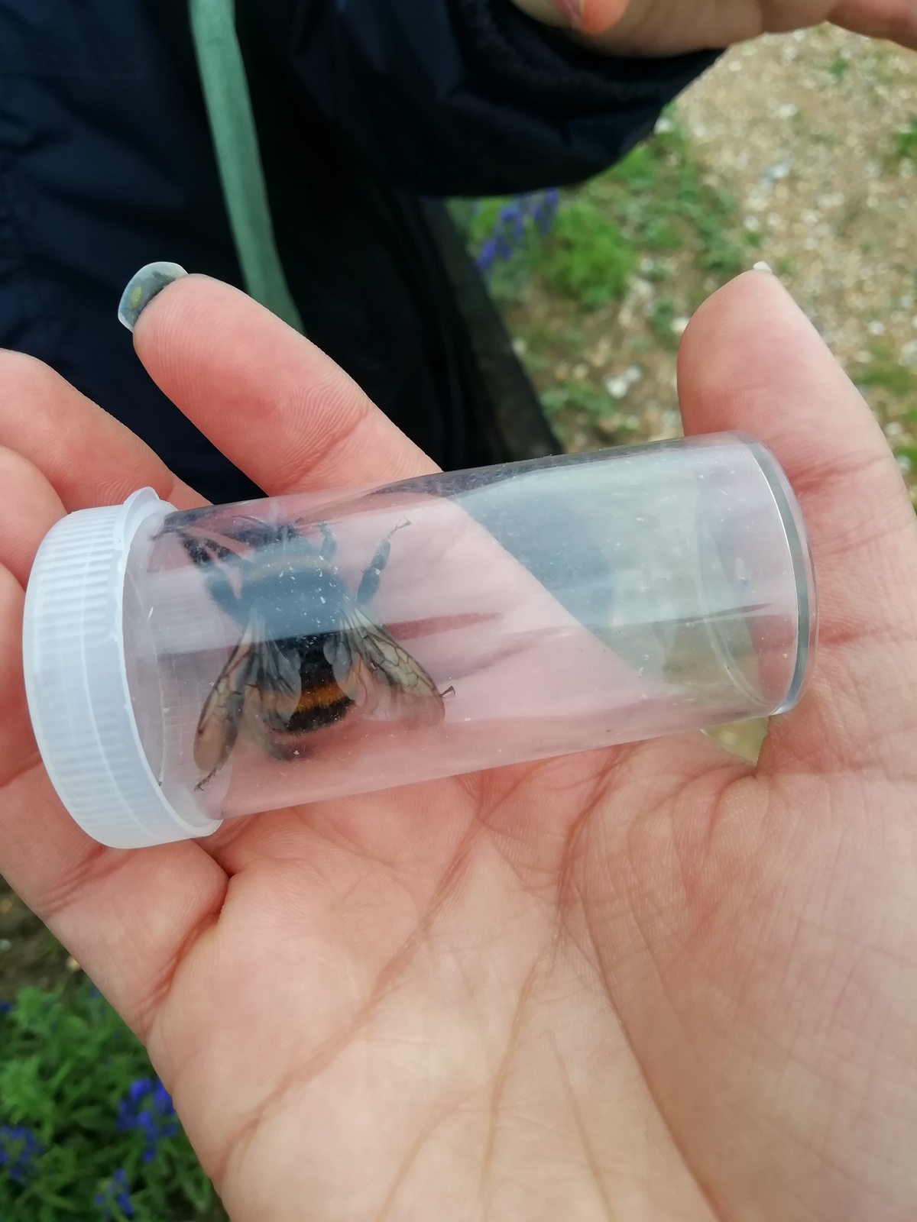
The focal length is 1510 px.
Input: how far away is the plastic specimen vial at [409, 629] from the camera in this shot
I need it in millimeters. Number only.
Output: 149
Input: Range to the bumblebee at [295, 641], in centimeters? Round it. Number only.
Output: 15
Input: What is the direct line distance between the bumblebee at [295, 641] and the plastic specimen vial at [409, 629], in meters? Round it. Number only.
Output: 0.01
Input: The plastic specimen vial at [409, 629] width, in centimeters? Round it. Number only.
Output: 3
